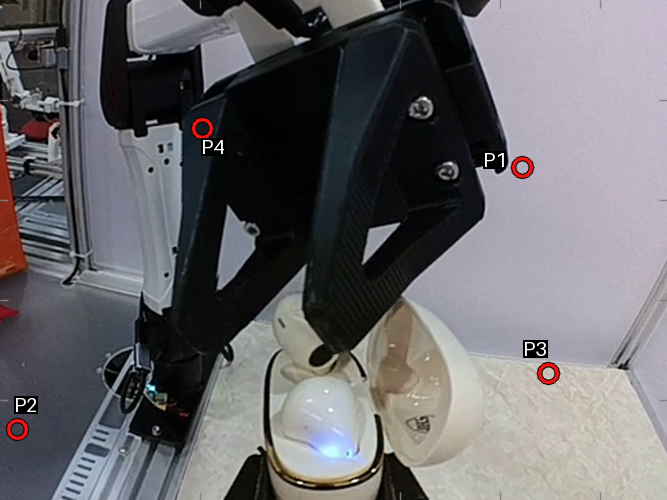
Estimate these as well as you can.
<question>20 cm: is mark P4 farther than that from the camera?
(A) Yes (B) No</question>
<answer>(B) No</answer>
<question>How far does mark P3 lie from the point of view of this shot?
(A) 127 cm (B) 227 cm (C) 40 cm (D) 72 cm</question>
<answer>(D) 72 cm</answer>
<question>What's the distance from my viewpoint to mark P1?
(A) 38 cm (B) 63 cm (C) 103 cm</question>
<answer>(B) 63 cm</answer>
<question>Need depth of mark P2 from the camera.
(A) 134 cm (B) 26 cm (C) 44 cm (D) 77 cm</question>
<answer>(C) 44 cm</answer>
